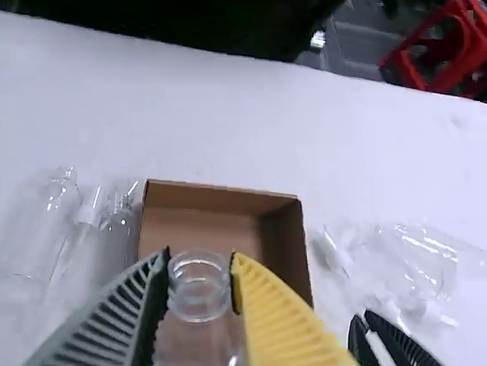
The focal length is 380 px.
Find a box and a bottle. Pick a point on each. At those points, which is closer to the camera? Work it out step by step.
Box: pixel (258, 225), depth ≈ 42.3 cm
Bottle: pixel (199, 345), depth ≈ 35.1 cm
Comparison: 35.1 < 42.3
Closer: bottle
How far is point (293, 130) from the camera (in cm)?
51.0
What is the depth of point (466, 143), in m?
0.591
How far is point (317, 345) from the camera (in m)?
0.087
